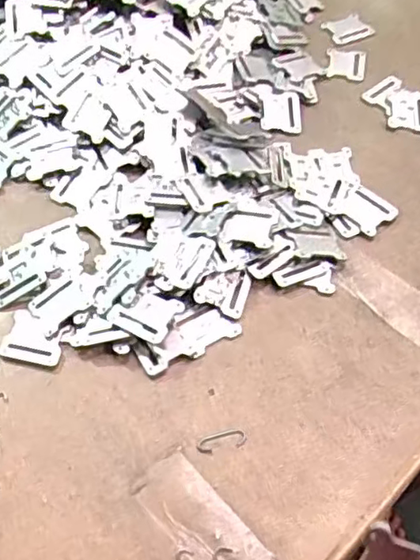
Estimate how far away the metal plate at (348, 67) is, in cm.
67.4
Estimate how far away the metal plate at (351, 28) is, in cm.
70.5
